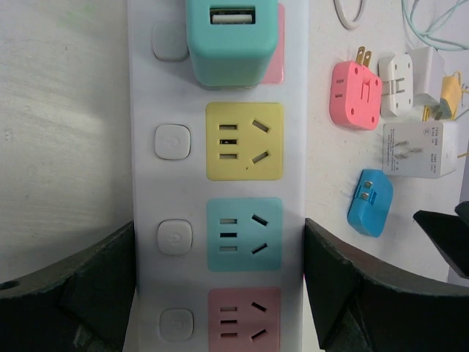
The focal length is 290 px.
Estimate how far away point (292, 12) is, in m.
0.12
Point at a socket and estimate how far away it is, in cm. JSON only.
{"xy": [244, 154], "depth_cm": 12.4}
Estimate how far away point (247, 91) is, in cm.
12.2
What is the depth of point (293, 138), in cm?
12.6
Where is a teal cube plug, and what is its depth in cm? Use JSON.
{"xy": [232, 40], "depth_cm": 8.6}
